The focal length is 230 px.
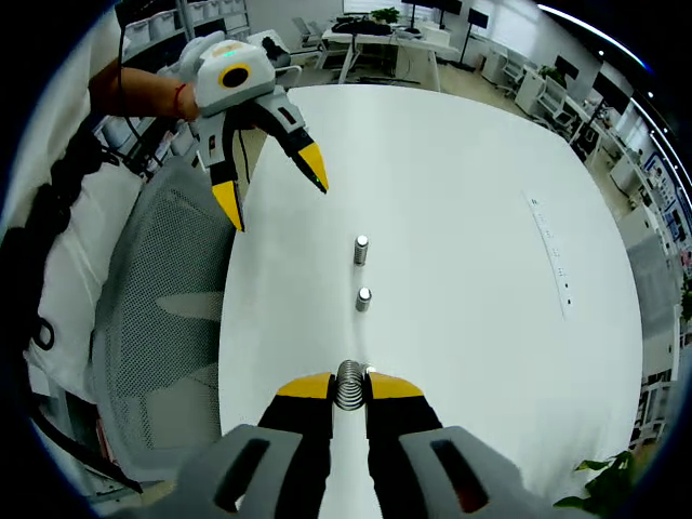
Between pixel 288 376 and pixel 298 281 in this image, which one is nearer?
pixel 288 376

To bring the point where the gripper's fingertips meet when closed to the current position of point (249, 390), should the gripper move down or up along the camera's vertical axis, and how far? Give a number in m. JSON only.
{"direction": "down", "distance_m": 0.098}

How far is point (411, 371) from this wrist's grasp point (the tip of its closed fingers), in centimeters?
16.3

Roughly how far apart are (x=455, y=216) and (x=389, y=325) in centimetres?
21.5

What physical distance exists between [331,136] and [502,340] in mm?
494

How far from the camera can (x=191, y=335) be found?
0.272 metres

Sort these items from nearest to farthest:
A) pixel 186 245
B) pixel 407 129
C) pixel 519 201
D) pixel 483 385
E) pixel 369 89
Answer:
1. pixel 483 385
2. pixel 186 245
3. pixel 519 201
4. pixel 407 129
5. pixel 369 89

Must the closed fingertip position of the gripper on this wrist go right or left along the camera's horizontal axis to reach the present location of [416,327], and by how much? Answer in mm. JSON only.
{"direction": "right", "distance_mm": 81}

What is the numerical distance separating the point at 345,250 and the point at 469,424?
0.306 m

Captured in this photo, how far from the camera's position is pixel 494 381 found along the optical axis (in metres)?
0.243

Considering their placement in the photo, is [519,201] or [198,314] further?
[519,201]

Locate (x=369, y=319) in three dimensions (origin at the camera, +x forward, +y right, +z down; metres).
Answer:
(0.283, 0.024, 0.066)

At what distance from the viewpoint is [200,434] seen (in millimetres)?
197

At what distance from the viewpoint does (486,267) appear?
1.021 feet

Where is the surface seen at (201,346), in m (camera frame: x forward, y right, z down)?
(0.279, -0.227, 0.120)

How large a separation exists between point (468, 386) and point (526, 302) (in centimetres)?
17.0

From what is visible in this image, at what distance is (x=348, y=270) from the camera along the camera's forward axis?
0.309 meters

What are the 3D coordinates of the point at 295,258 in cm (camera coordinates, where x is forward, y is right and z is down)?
(31.6, -7.8, -1.3)

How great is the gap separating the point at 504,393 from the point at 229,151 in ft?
1.479

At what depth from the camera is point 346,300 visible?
29.3 cm

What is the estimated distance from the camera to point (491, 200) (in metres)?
0.366

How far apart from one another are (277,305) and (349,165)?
27.5cm

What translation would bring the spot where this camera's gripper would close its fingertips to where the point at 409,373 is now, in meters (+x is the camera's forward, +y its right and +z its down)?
(0.129, 0.069, 0.070)

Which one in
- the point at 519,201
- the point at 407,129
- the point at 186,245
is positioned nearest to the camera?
the point at 186,245

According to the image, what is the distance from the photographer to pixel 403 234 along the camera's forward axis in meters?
0.332

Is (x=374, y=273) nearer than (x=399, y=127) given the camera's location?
Yes

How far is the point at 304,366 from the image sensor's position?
259 mm
